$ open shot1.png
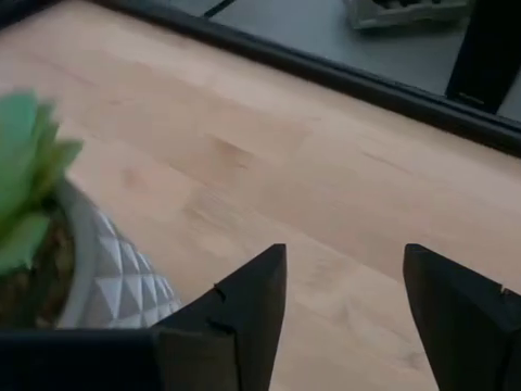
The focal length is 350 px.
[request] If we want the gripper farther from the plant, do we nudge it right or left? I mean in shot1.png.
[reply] right
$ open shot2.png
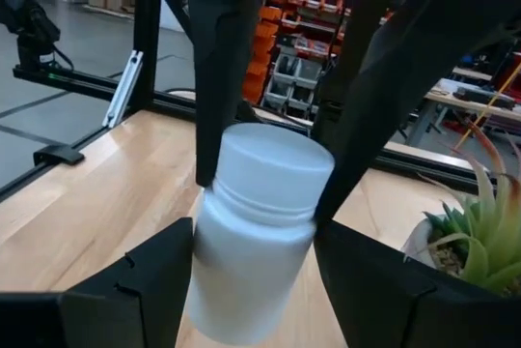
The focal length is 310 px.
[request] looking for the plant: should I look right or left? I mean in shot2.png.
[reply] right
